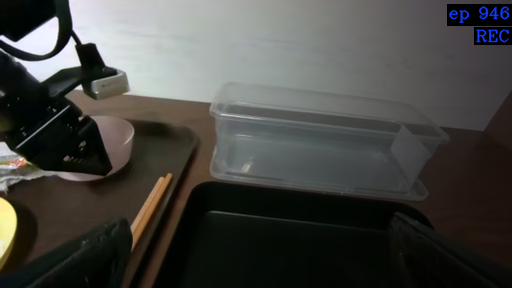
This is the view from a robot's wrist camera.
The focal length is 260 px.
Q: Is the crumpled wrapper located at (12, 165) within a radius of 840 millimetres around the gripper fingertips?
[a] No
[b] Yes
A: [b] Yes
